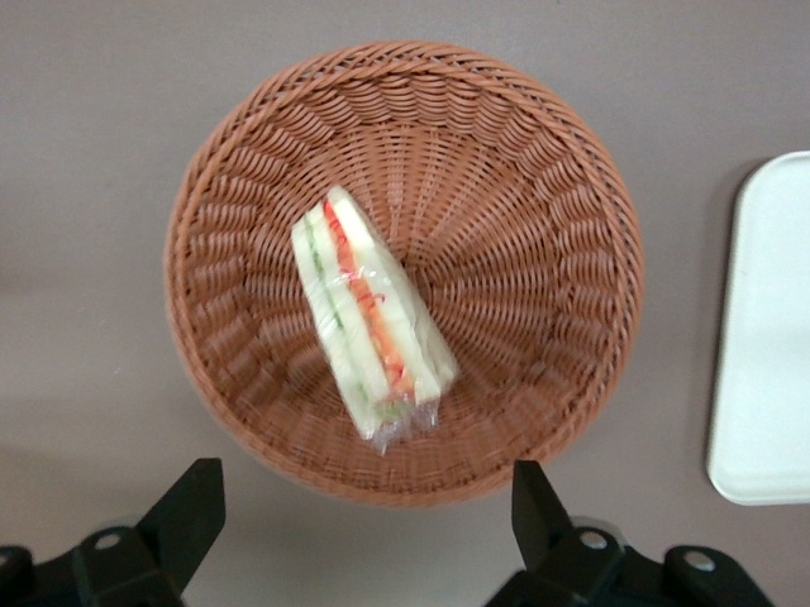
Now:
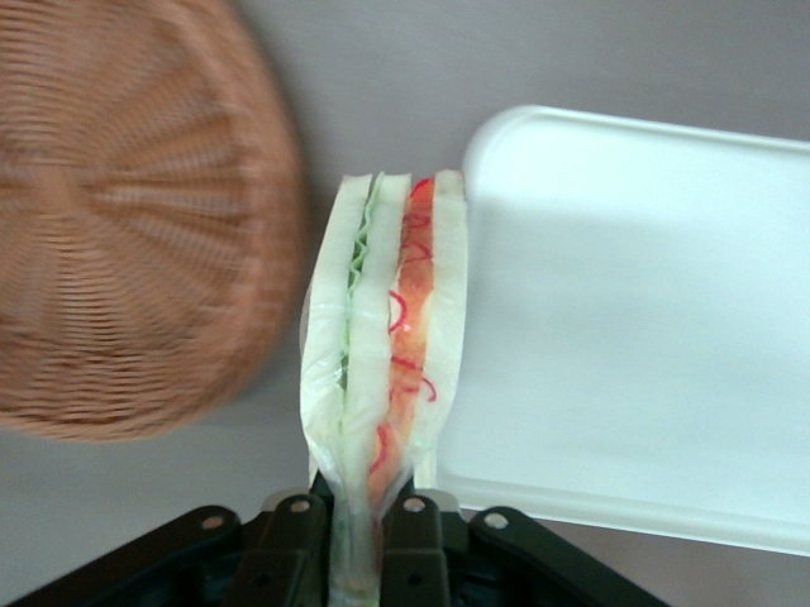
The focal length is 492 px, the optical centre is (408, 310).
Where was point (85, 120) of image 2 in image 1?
[420, 232]
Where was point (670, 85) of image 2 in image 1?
out of view
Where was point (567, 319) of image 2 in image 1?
out of view
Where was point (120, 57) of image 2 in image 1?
[451, 178]
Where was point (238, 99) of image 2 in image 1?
[595, 191]
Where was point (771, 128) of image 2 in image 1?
out of view
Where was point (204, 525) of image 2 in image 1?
on the gripper
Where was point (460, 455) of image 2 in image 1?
[735, 455]
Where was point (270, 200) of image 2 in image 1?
[618, 263]
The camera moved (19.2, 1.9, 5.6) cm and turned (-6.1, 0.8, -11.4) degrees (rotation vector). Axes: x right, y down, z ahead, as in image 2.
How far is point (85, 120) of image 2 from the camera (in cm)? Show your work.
In image 1: (420, 232)
Lens distortion: small
Corrected for the turn = (420, 232) rotated by (6.1, -0.8, 11.4) degrees = (434, 181)
Disparity in x = 434 - 85 = 349 px
Pixels from centre = 434 - 408 = 26 px
Depth = (focal length * move right - pixels from centre * move ahead) / disparity = (492 * 19.2 - 26 * 5.6) / 349 = (9446.4 - 145.6) / 349 = 9300.8 / 349 = 26.6 cm
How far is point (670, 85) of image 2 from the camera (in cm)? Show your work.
In image 1: out of view, so can't triangulate
Depth by eye ~ 25.3 cm
